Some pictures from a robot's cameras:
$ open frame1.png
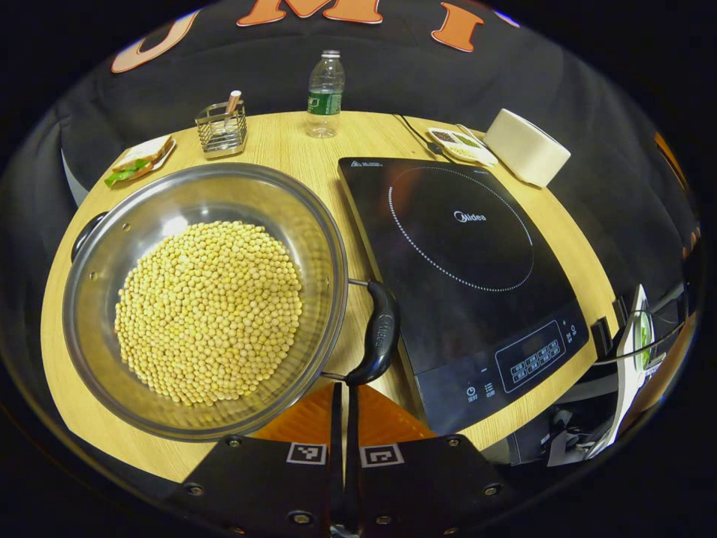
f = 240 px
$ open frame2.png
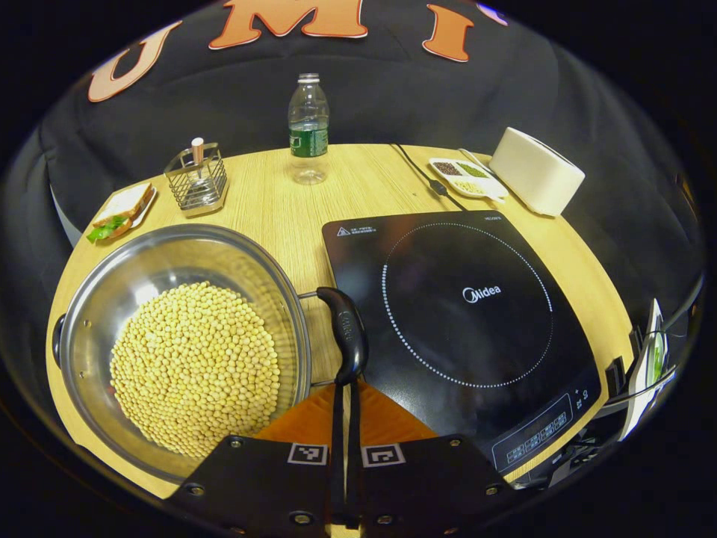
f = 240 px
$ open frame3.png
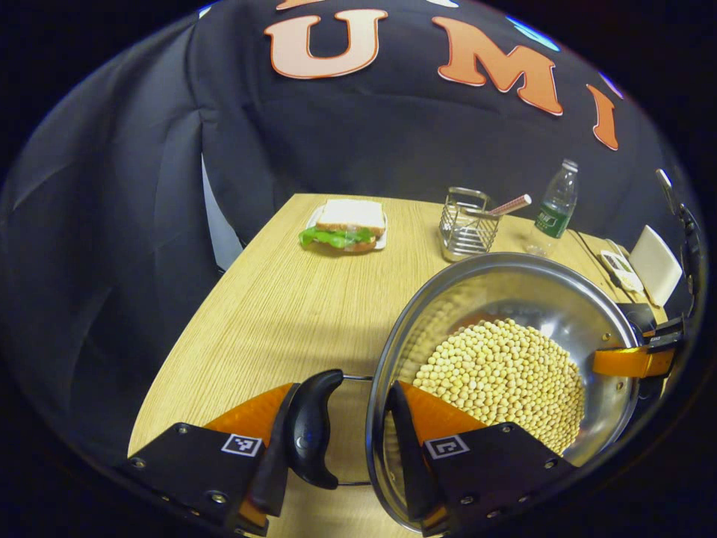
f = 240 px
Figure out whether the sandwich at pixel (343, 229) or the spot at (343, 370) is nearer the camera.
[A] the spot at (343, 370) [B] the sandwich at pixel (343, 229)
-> [A]
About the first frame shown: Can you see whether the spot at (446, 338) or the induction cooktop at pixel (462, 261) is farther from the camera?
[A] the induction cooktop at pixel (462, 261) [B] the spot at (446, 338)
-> [A]
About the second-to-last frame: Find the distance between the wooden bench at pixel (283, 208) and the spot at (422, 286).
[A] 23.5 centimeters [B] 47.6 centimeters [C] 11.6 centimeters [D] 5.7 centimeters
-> [A]
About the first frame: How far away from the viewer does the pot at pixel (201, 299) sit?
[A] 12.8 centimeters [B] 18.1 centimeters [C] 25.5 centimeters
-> [B]
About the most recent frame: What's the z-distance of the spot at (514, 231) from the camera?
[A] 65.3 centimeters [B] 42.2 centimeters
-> [B]
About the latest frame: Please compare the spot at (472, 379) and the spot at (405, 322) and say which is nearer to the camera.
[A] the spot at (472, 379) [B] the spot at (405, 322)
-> [B]
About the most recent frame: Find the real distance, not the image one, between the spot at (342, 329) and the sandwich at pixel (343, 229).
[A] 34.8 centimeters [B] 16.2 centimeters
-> [B]
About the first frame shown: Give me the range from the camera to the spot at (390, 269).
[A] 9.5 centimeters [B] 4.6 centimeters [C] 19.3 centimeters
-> [C]
